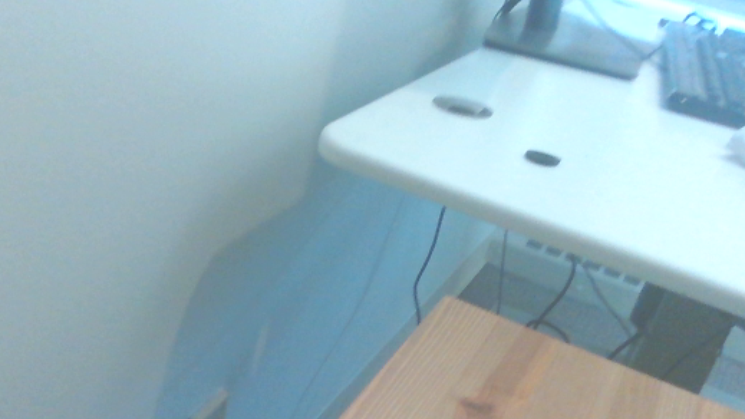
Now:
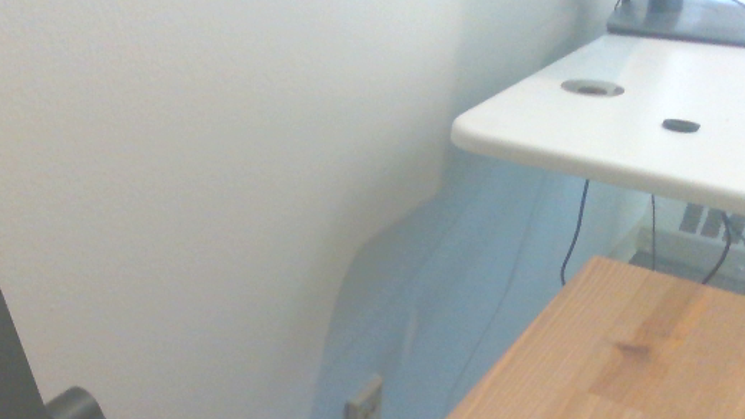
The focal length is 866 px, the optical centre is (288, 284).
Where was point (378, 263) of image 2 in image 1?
[235, 267]
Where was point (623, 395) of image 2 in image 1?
out of view
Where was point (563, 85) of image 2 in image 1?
[434, 101]
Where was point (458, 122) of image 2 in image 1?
[327, 132]
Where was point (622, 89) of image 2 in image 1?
[490, 112]
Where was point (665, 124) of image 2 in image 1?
[527, 154]
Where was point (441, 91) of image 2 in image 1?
[313, 94]
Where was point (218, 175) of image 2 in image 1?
[61, 175]
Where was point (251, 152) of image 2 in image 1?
[101, 151]
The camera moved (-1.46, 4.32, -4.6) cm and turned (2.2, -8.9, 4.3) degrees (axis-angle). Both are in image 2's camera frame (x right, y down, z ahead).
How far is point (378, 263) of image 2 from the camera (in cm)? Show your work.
In image 1: (235, 267)
Lens distortion: small
Corrected for the turn = (235, 267) rotated by (-2.2, 8.9, -4.3) degrees = (370, 299)
Disparity in y = 299 - 263 = 36 px
Pixels from centre = 299 - 284 = 15 px
Depth = (focal length × move down - pixels from centre × move ahead) / disparity = (866 × 4.32 - 15 × (-4.6)) / 36 = (3741.12 - (-69)) / 36 = 3810.12 / 36 = 105.8 cm
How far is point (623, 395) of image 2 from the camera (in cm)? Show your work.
In image 1: out of view, so can't triangulate
Depth by eye ≈ 51.3 cm
